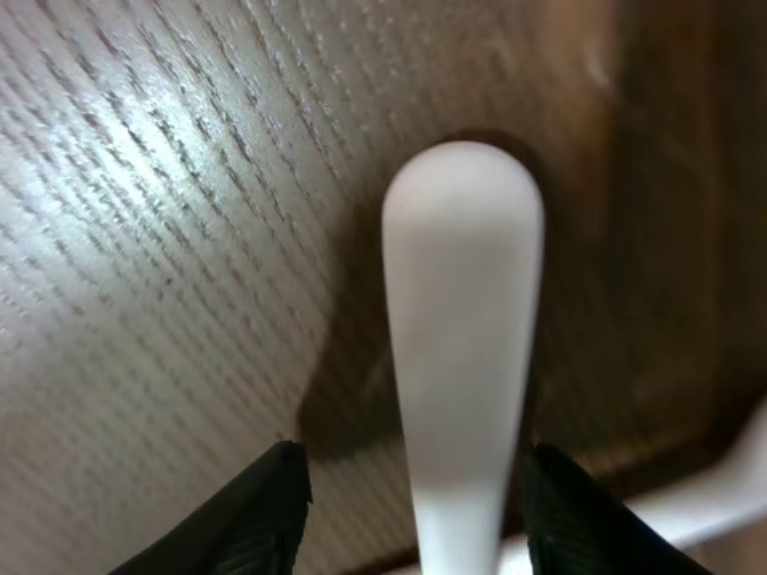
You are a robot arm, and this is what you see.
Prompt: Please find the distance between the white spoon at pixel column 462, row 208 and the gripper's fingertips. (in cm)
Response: 5.1

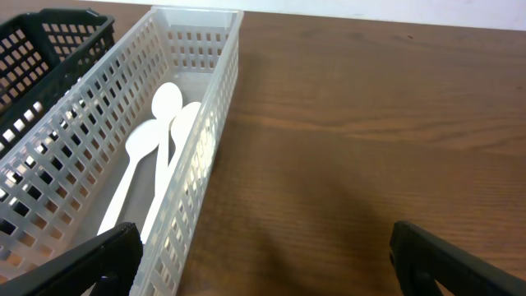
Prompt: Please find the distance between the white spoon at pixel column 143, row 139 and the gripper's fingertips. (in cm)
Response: 25.1

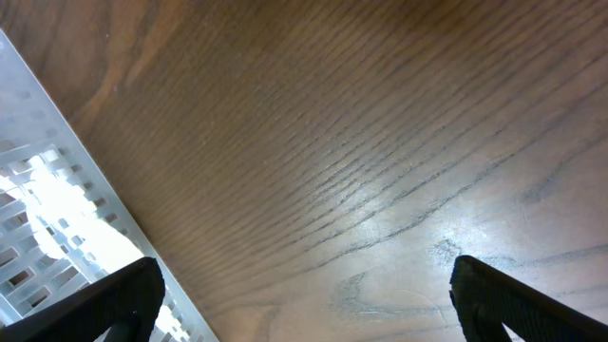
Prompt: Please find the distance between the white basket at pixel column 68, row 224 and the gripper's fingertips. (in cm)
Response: 18.1

